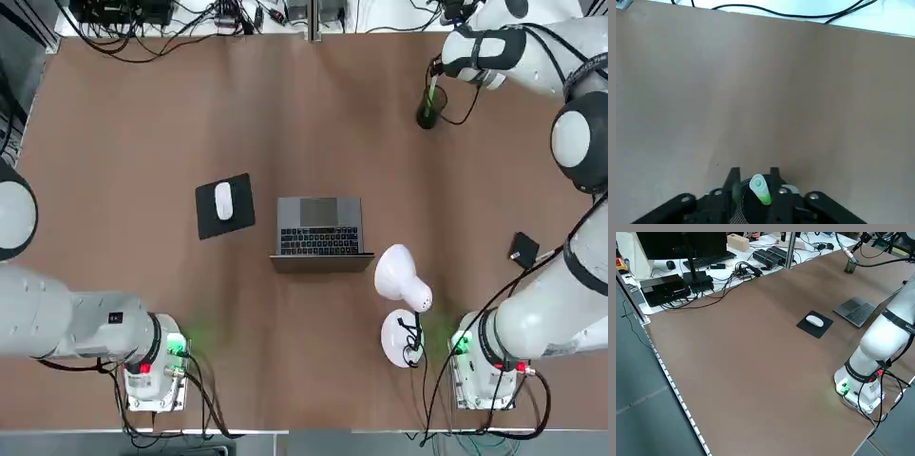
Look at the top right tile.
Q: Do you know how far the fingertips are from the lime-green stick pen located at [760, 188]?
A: Around 11 millimeters, I'd say.
